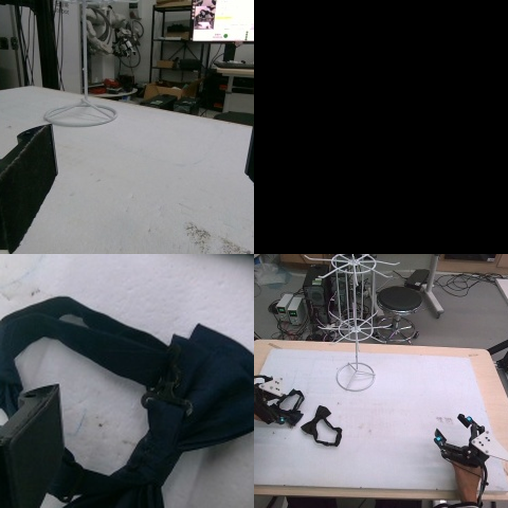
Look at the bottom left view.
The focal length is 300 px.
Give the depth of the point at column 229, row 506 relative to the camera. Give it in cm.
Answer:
12.2 cm.
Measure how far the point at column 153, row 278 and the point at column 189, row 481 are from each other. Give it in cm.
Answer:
Approximately 9.6 cm.
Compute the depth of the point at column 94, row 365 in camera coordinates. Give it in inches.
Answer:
I'd estimate 5.6 in.
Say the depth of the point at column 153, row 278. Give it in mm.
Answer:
The camera is 147 mm from the point at column 153, row 278.
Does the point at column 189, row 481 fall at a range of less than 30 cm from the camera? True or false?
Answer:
True
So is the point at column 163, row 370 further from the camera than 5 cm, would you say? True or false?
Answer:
True
